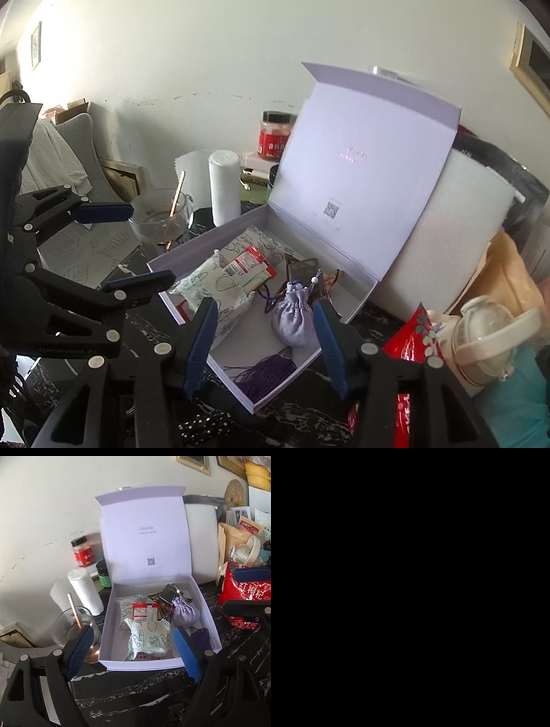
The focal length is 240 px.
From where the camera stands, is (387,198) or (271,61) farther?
(271,61)

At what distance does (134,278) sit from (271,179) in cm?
35.9

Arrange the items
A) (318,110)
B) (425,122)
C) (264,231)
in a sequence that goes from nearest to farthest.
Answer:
(425,122) → (318,110) → (264,231)

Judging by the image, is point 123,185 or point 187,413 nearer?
point 187,413

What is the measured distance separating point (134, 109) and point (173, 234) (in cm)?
67.3

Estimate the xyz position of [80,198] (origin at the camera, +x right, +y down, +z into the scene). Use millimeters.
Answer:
(-160, -24, 144)

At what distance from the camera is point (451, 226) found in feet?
0.754

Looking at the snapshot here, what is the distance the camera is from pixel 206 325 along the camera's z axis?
0.088m

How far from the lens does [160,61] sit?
0.521 m

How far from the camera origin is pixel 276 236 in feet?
1.356

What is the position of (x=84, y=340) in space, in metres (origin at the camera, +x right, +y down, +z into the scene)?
(-0.094, 0.056, 0.076)

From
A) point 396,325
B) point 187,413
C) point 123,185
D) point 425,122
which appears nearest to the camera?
point 187,413

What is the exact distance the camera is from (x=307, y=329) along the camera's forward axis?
238 mm

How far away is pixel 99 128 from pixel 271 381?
1158mm

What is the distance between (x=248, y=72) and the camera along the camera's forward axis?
1.549 feet

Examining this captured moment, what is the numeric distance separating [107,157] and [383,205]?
1.147 m

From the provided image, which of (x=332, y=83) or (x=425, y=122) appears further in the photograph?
(x=332, y=83)

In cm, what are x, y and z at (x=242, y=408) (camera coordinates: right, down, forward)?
(-3.4, 20.5, 20.0)

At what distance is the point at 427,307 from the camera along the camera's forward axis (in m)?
0.268

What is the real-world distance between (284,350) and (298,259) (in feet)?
0.505

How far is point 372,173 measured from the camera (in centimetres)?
28.6

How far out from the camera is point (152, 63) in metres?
0.531

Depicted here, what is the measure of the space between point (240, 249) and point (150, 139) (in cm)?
64.1
